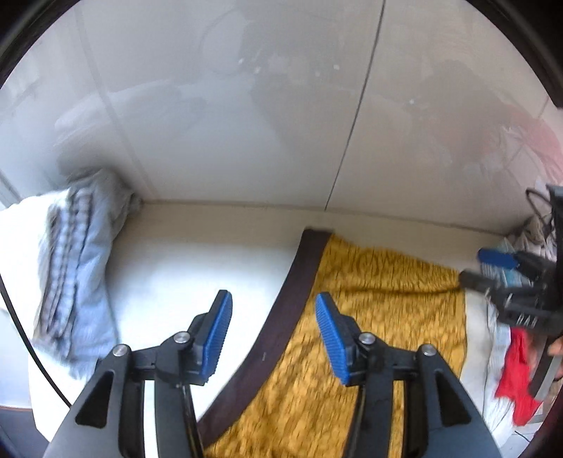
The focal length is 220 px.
[INFO] range to point (368, 126): 108 mm
[INFO] depth of point (113, 300): 144 mm
[INFO] point (356, 230) depth from viewpoint: 178 mm
[INFO] point (226, 397) depth (from camera): 116 mm
[INFO] dist point (368, 126) to point (113, 300): 232 mm
[INFO] point (357, 218) or point (351, 72) farther away: point (357, 218)
[INFO] point (364, 329) depth: 139 mm
